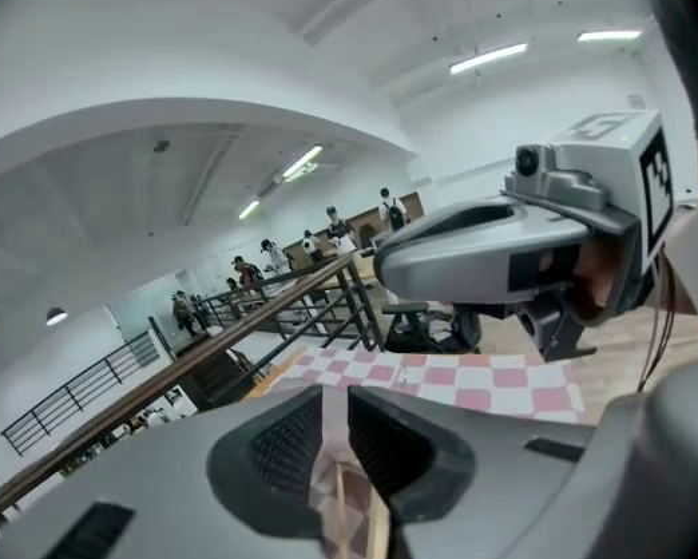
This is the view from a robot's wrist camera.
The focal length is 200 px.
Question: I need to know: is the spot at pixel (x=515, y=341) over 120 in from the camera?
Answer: No

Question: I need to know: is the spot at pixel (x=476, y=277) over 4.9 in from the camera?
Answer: No

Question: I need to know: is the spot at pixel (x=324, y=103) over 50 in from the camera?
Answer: Yes

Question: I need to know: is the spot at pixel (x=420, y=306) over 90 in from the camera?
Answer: No

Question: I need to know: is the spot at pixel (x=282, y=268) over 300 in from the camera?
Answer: No

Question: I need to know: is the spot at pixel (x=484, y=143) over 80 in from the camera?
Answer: Yes

